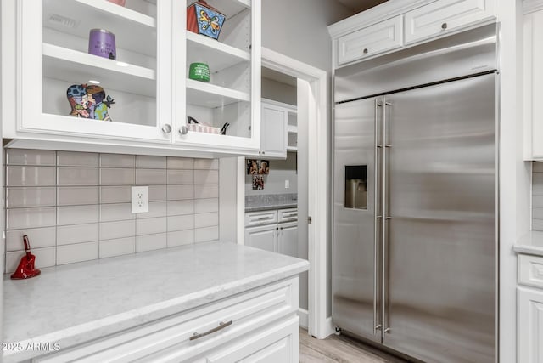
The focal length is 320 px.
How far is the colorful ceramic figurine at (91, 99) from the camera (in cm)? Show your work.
Endpoints: (68, 102), (115, 102)
Real size: about 16.3 cm
Apparent size = 115 - 68 = 47 px
Depth = focal length * real size / apparent size = 320 * 16.3 / 47 = 111.0 cm
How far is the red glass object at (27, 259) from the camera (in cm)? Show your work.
Endpoints: (26, 234), (12, 279)
Real size: about 16.7 cm
Apparent size = sqrt((26 - 12)^2 + (279 - 234)^2) = 47 px
Depth = focal length * real size / apparent size = 320 * 16.7 / 47 = 113.7 cm
